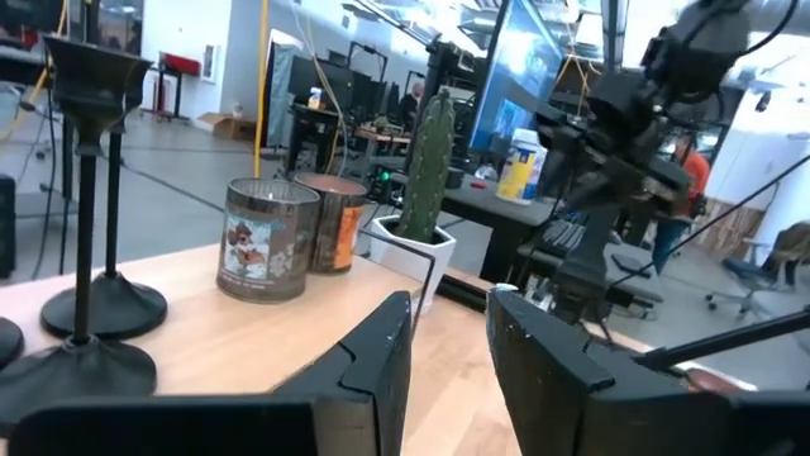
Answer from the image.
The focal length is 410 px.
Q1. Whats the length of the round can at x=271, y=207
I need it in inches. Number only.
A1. 4.2

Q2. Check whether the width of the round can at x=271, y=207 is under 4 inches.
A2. yes

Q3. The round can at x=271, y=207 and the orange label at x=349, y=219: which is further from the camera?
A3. orange label

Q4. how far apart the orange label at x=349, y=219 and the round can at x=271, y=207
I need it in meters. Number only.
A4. 0.111

